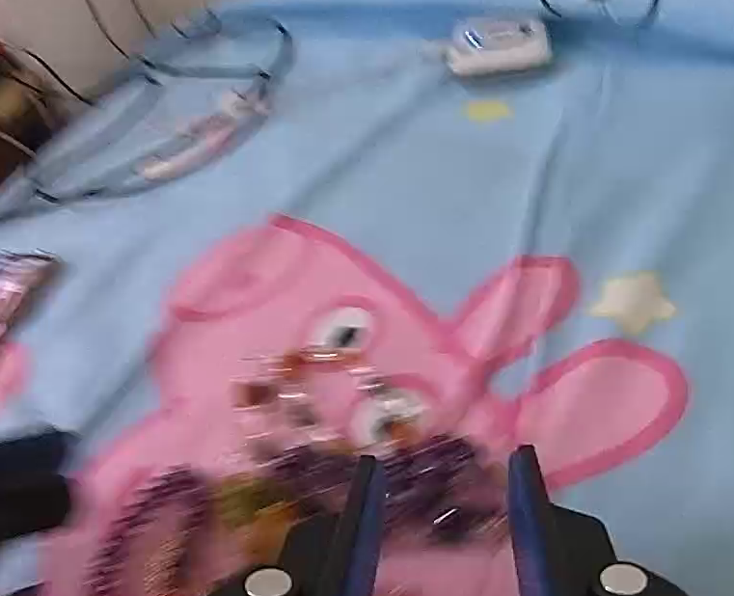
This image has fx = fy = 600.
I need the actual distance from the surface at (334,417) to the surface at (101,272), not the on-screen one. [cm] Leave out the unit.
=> 18.8
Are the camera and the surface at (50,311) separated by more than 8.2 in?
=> yes
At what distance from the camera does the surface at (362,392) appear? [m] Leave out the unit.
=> 0.193
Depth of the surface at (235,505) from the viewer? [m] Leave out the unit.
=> 0.177
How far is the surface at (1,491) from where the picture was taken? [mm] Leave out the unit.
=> 135
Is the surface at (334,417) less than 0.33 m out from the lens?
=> yes
